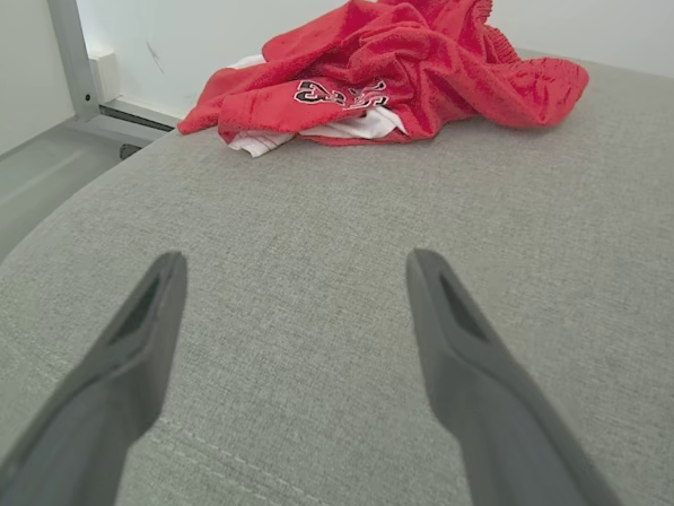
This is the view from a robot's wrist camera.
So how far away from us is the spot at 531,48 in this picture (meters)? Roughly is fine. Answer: roughly 0.68 m
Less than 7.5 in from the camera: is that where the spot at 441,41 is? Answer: no
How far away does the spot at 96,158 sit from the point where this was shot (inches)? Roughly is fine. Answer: roughly 40 in
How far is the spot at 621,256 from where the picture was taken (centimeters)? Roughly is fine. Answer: roughly 27 cm
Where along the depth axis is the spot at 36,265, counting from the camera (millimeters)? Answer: roughly 283 mm
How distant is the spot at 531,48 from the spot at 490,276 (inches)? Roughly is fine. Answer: roughly 21 in
